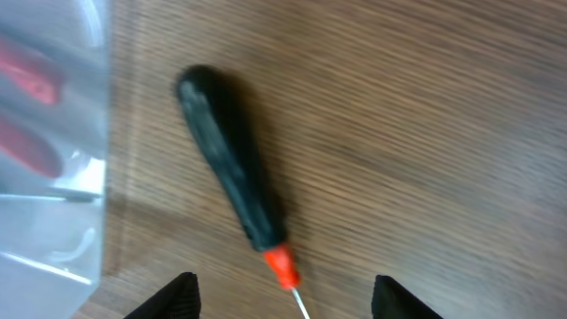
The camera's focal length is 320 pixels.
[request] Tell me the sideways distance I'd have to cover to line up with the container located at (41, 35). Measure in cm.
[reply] Left by 10.4 cm.
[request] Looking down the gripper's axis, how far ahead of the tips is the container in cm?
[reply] 7.3 cm.
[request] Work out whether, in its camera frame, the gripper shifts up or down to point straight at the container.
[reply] Up.
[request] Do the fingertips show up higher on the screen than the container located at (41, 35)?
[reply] No.
